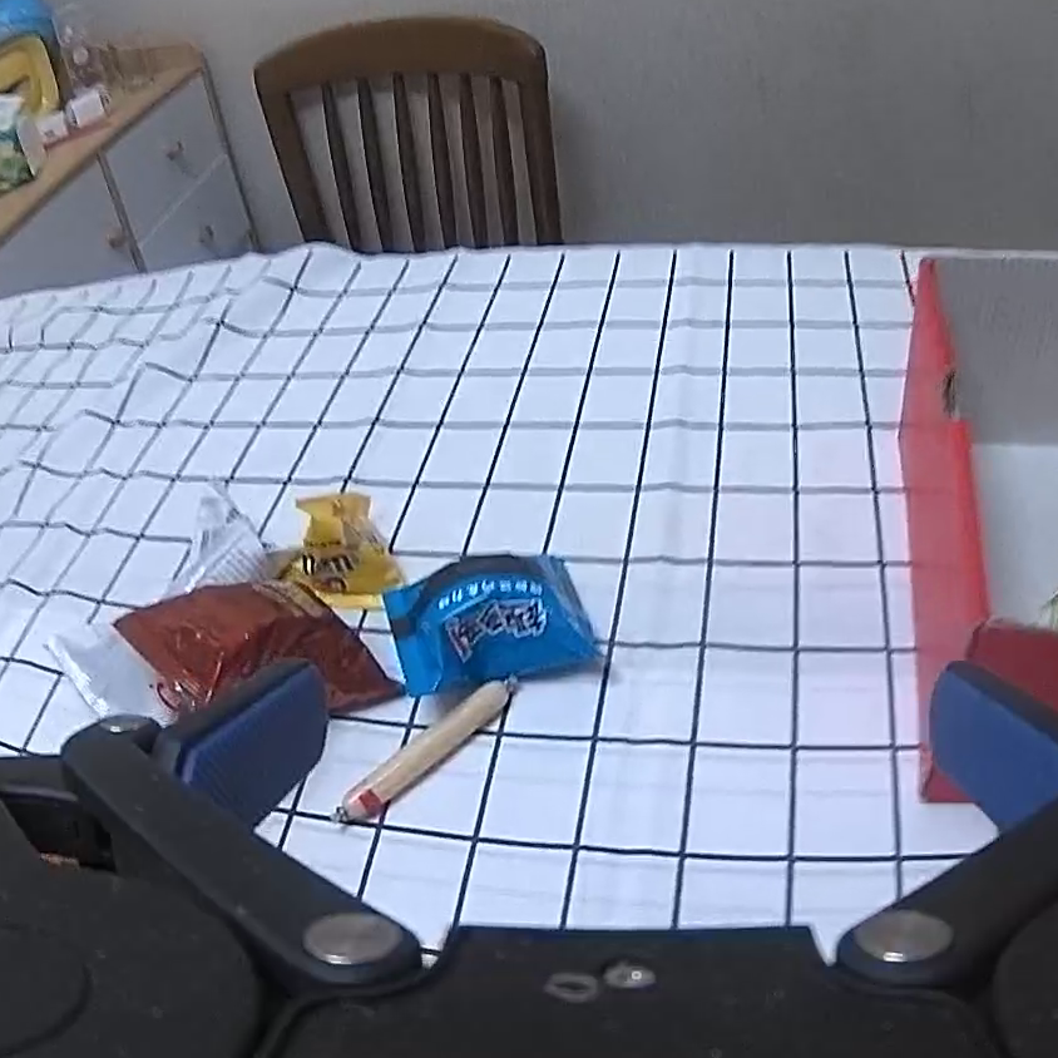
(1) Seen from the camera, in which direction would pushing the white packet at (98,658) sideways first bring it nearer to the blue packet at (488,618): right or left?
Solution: Right.
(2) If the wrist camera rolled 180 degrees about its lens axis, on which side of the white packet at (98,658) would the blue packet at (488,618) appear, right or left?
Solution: Left.
